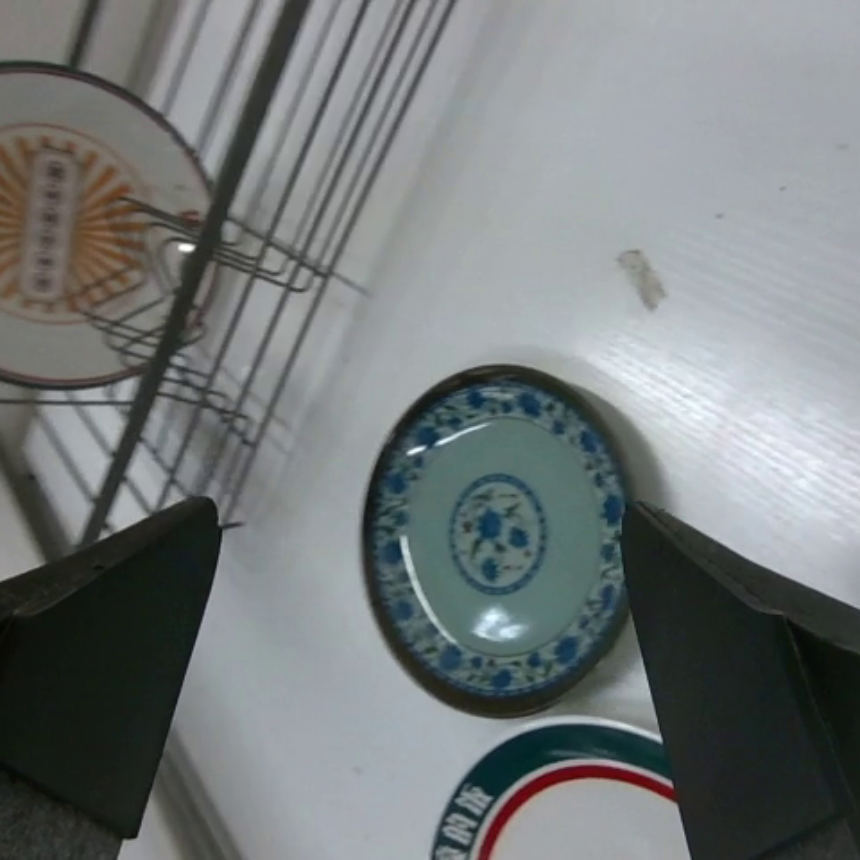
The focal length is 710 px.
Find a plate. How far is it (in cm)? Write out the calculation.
Location: (493, 509)
Edge pixels: (490, 368), (497, 715)
Size in the image = sqrt((497 - 490)^2 + (715 - 368)^2) = 347 px
Actual size ≈ 14.9 cm
Depth = focal length * actual size / size in the image = 710 * 14.9 / 347 = 30.5 cm
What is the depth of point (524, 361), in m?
0.326
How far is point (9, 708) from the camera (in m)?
0.079
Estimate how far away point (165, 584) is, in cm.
12.1
